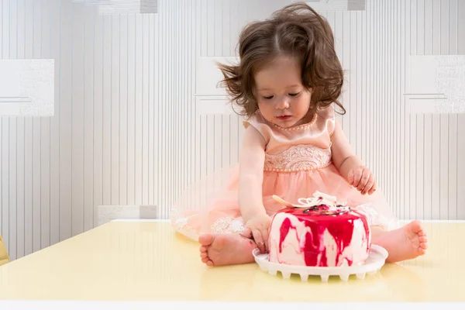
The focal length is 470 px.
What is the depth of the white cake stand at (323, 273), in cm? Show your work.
Edge pixels: (254, 261), (388, 256)
True span ≈ 20.0 cm
Span in pixels = √((388 - 254)² + (261 - 256)²) = 134 px
Depth = focal length · true span / span in pixels = 470 · 20.0 / 134 = 70.1 cm
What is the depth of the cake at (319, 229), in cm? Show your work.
Edge pixels: (269, 231), (370, 231)
True span ≈ 15.3 cm
Span in pixels = 370 - 269 = 101 px
Depth = focal length · true span / span in pixels = 470 · 15.3 / 101 = 71.2 cm
